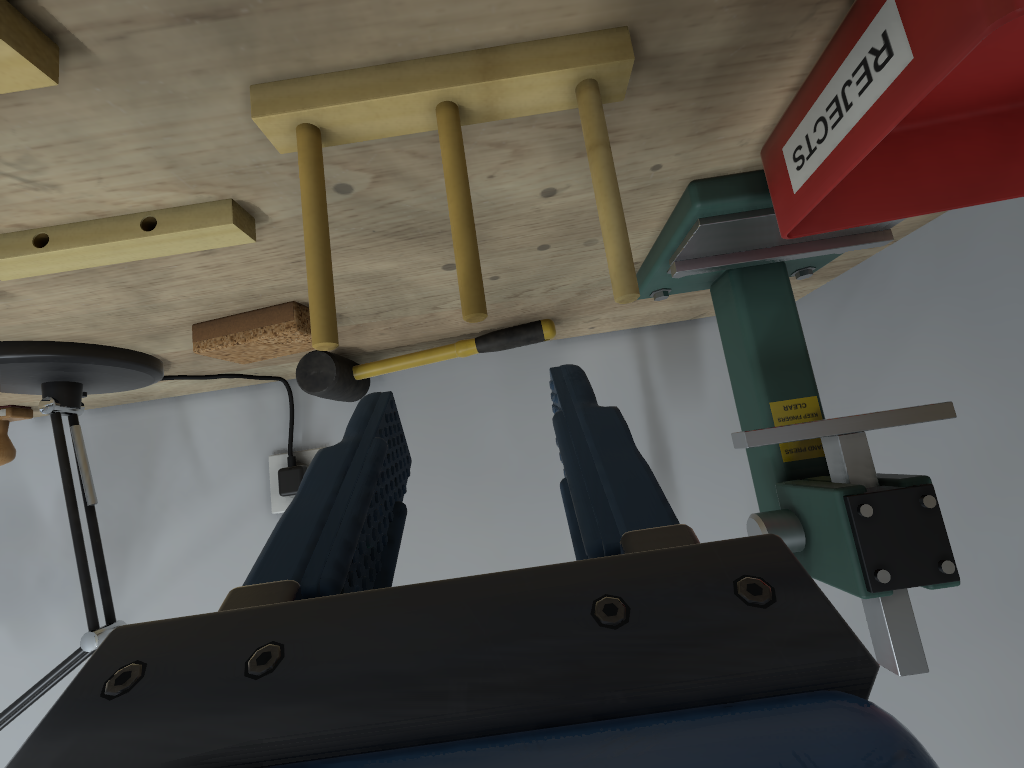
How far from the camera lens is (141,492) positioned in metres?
0.68

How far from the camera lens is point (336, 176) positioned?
257mm

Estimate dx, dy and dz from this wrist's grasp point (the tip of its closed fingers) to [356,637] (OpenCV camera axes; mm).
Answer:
(-8, 22, -94)

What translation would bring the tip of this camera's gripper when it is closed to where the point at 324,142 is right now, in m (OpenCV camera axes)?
(-0.073, -0.119, 0.056)

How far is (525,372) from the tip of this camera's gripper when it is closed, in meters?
0.54

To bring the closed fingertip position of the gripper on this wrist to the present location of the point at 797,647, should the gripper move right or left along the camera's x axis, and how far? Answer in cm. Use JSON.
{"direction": "right", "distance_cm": 4.2}

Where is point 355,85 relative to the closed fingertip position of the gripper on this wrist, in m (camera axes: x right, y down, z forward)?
(-0.053, -0.132, 0.037)

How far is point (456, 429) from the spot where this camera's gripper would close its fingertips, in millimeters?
536

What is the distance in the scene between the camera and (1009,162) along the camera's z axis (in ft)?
0.89

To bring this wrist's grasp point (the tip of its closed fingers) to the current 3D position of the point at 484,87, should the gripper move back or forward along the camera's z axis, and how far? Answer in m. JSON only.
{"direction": "forward", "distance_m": 0.038}

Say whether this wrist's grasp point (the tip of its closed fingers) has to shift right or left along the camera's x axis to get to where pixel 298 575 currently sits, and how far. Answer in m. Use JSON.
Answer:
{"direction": "left", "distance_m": 0.026}

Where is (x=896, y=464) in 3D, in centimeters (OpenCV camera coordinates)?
(53.8, 11.3, 65.1)

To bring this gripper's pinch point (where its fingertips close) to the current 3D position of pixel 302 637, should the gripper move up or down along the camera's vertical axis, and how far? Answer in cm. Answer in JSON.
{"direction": "down", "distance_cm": 2.2}

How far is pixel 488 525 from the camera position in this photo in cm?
65.7

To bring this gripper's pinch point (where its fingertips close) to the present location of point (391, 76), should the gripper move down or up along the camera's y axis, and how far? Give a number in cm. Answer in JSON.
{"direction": "up", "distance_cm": 13.6}

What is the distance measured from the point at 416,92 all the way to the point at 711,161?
0.20m

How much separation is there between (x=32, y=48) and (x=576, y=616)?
240 millimetres

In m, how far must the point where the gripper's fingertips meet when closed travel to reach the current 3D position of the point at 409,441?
0.55

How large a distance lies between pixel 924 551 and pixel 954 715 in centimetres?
54.1

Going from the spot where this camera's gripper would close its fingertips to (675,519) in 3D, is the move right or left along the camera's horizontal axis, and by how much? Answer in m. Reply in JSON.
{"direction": "right", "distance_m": 0.040}
